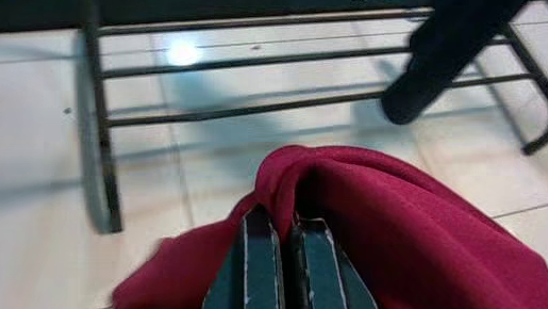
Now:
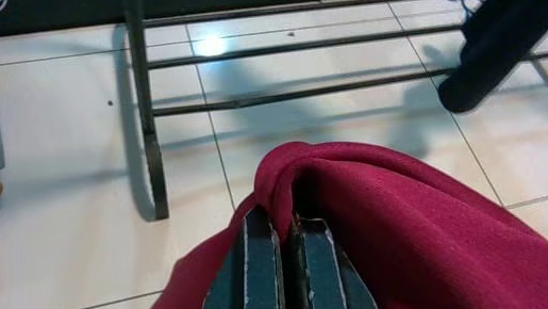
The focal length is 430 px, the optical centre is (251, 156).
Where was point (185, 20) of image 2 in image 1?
[147, 29]
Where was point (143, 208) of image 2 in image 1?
[96, 220]
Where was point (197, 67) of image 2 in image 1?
[159, 78]
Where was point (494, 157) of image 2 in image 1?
[448, 175]
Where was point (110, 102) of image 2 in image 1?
[67, 111]
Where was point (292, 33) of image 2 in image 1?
[257, 47]
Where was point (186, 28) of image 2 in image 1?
[149, 37]
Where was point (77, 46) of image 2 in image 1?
[34, 50]
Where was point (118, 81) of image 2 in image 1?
[77, 89]
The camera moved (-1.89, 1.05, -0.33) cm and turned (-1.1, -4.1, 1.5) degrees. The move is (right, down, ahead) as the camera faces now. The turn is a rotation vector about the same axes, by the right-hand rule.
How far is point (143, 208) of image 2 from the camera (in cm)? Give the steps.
In image 1: (96, 220)
Lens distortion: small
With the camera's turn undone = (96, 220) rotated by (1.1, 4.1, -1.5) degrees = (132, 214)
Shift in x = 132 - 143 = -11 px
Pixels from centre = 132 - 251 = -119 px
Depth = (focal length * move right - pixels from centre * move ahead) / shift = (430 * (-1.89) - (-119) * (-0.33)) / (-11) = (-812.7 - 39.27) / (-11) = -851.97 / (-11) = 77.5 cm
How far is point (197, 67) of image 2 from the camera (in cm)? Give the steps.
In image 1: (159, 78)
Lens distortion: small
With the camera's turn undone = (159, 78) rotated by (1.1, 4.1, -1.5) degrees = (188, 73)
Shift in x = 188 - 197 = -9 px, too small to triangulate
Depth by eye ~ 94.6 cm
